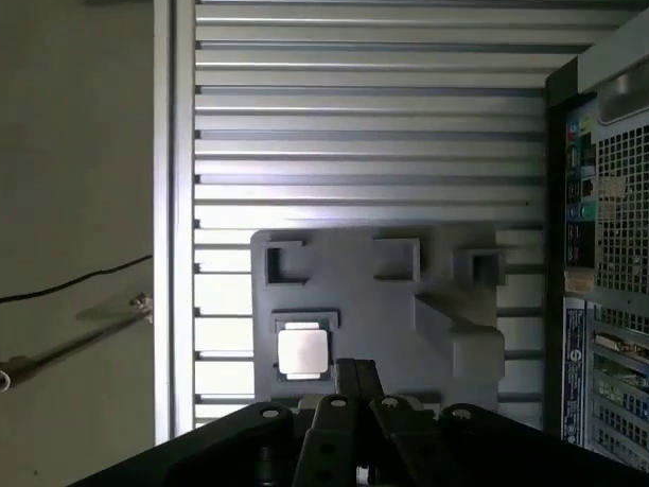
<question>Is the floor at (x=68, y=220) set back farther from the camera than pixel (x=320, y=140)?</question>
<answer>yes</answer>
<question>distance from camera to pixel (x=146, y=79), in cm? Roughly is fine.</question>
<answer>119 centimetres</answer>
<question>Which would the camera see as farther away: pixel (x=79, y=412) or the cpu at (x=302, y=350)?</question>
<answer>pixel (x=79, y=412)</answer>
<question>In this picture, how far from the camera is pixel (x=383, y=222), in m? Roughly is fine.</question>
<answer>0.38 metres</answer>
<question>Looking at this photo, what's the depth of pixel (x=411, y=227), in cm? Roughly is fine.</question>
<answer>38 centimetres</answer>
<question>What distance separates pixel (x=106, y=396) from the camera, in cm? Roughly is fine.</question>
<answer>121 centimetres</answer>
